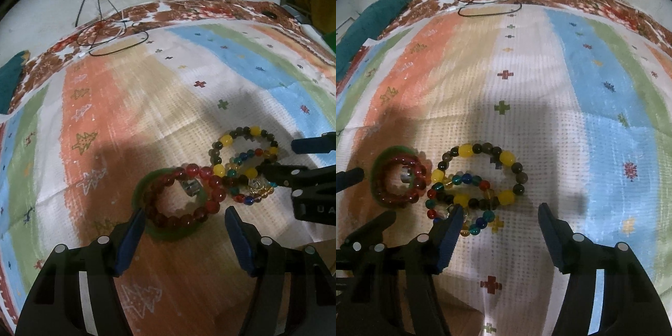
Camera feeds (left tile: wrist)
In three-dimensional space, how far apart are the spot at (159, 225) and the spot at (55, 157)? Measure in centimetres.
18.2
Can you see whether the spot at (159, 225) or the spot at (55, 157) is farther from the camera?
spot at (55, 157)
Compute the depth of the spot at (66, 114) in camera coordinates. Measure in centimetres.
23.2
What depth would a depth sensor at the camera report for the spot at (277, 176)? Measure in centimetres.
11.1
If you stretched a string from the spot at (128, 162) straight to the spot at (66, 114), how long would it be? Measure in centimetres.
17.6
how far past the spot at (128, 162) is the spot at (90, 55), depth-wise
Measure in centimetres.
15.9
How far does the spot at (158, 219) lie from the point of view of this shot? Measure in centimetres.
14.3
